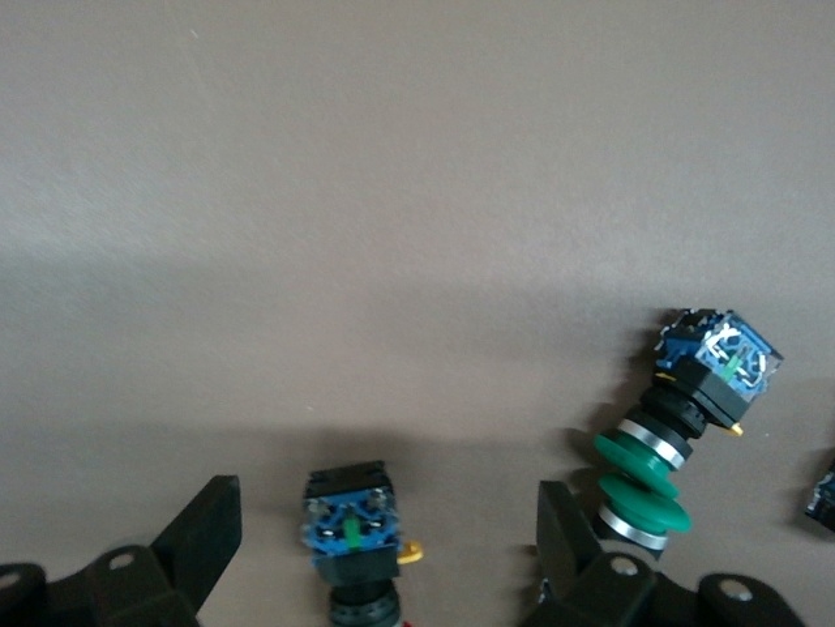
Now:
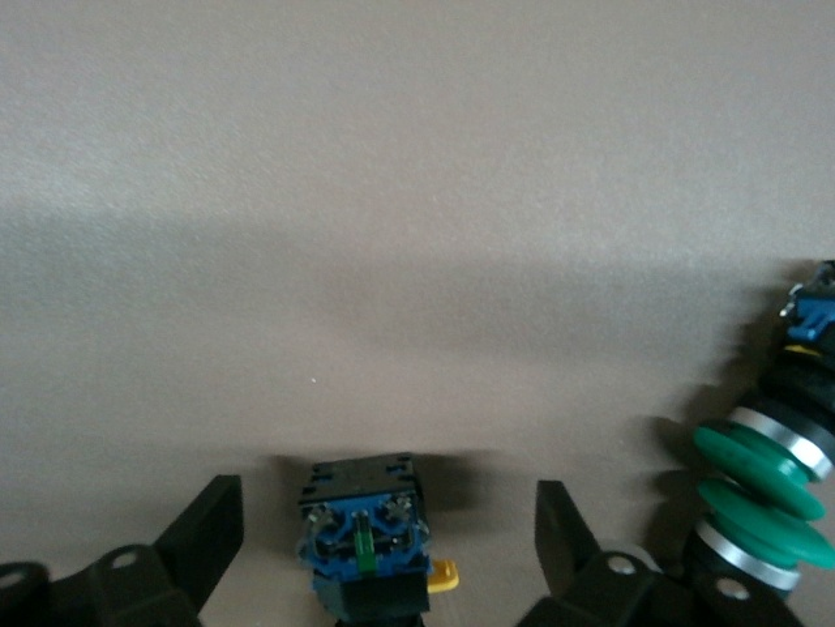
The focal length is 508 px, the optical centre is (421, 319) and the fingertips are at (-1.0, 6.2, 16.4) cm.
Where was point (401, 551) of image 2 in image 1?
[378, 531]
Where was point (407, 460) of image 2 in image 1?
[382, 464]
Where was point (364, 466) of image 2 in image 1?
[350, 472]
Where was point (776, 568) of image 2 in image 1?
[651, 535]
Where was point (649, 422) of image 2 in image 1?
[563, 431]
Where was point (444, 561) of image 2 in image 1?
[409, 539]
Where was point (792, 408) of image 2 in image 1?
[656, 419]
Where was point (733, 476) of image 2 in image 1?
[625, 471]
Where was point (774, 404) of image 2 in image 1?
[646, 416]
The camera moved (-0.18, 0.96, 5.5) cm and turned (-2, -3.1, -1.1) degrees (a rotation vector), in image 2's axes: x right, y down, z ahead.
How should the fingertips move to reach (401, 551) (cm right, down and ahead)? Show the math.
Match in image 1: (378, 531)
Lens distortion: small
Corrected for the turn = (378, 531) rotated by (2, 3.1, 1.1) degrees = (402, 509)
Parallax in y = 509 - 551 = -42 px
Pixels from centre = 509 - 319 = 190 px
Depth = (focal length * move down - pixels from centre * move ahead) / parallax = (508 * 0.96 - 190 * 5.5) / (-42) = (487.68 - 1045) / (-42) = -557.32 / (-42) = 13.3 cm
Right of the camera = (x - centre x) * depth / focal length = (401 - 421) * 13.3 / 508 = -0.5 cm
Down from the camera = (y - centre y) * depth / focal length = (551 - 319) * 13.3 / 508 = 6.1 cm
Offset = (right, down, depth) - fingertips = (-0.5, 6.1, 13.3) - (-1.0, 6.2, 16.4) = (0.5, -0.1, -3.1) cm
Would closing now pinch that exact spot? maybe
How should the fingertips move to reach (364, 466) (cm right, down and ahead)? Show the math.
Match in image 1: (350, 472)
Lens distortion: small
Corrected for the turn = (350, 472) rotated by (2, 3.1, 1.1) degrees = (376, 451)
Parallax in y = 451 - 466 = -15 px
Pixels from centre = 451 - 319 = 132 px
Depth = (focal length * move down - pixels from centre * move ahead) / parallax = (508 * 0.96 - 132 * 5.5) / (-15) = (487.68 - 726) / (-15) = -238.32 / (-15) = 15.9 cm
Right of the camera = (x - centre x) * depth / focal length = (364 - 421) * 15.9 / 508 = -1.8 cm
Down from the camera = (y - centre y) * depth / focal length = (466 - 319) * 15.9 / 508 = 4.6 cm
Offset = (right, down, depth) - fingertips = (-1.8, 4.6, 15.9) - (-1.0, 6.2, 16.4) = (-0.8, -1.6, -0.5) cm
Would closing now pinch that exact spot? maybe
